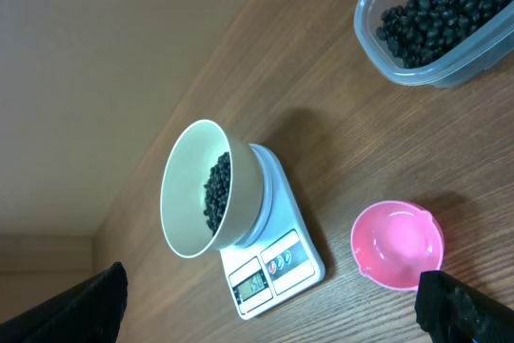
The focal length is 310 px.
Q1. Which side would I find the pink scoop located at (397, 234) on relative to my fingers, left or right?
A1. right

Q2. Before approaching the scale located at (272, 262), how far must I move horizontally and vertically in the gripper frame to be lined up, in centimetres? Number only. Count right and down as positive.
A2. (-0.6, 18.1)

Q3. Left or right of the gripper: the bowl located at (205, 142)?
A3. left

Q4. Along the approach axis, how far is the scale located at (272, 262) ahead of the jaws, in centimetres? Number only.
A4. 21.9

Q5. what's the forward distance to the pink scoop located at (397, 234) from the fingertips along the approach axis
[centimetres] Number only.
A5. 15.4

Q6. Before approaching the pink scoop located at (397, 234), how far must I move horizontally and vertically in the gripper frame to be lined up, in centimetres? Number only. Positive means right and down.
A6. (10.6, 9.4)

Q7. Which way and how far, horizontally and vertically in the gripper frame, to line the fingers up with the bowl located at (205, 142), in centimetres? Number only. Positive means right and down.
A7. (-9.9, 6.8)

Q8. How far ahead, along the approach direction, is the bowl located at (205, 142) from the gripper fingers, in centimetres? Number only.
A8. 32.5

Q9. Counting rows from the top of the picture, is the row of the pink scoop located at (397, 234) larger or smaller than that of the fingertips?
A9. smaller

